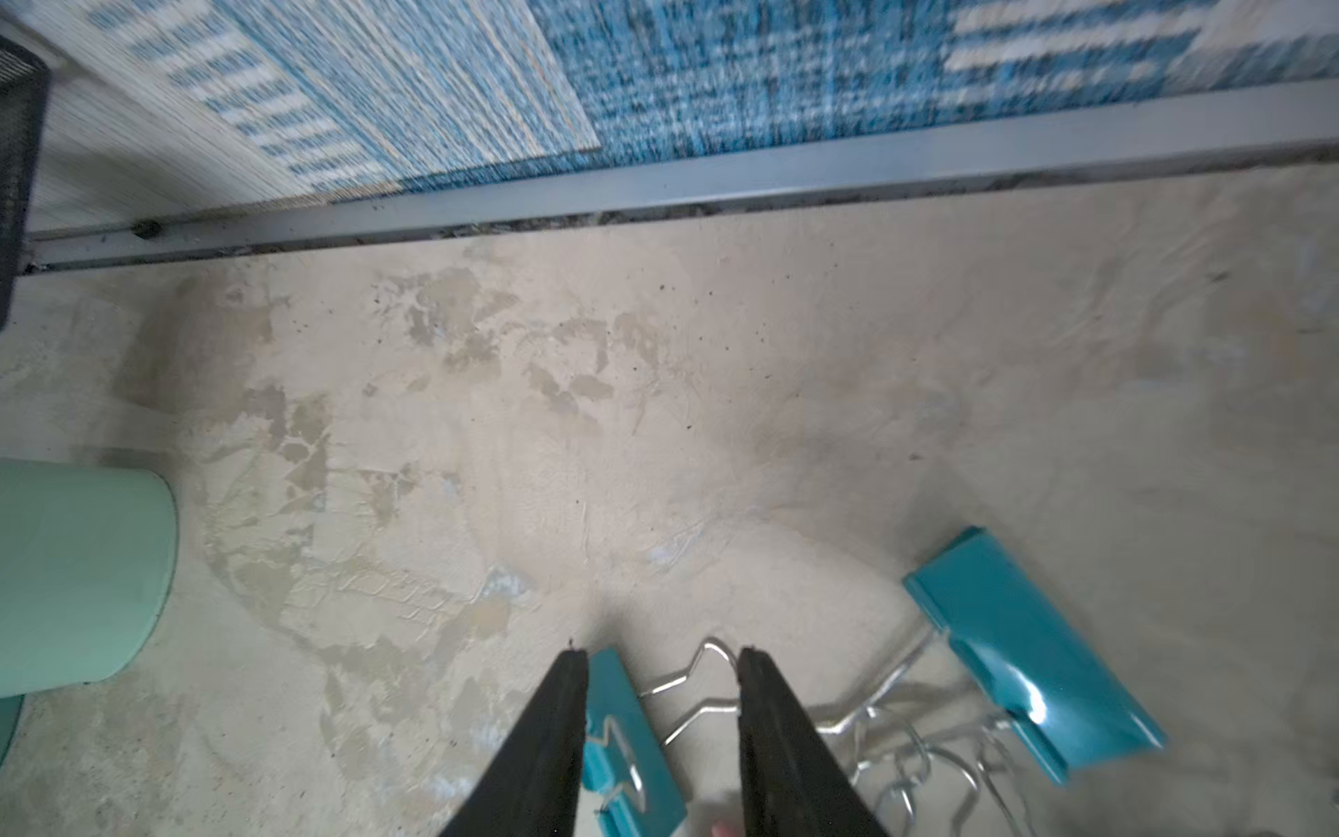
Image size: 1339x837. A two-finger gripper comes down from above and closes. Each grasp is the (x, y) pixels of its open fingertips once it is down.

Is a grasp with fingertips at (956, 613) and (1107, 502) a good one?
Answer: No

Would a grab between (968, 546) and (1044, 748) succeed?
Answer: No

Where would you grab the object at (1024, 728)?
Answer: [[929, 693], [1083, 587]]

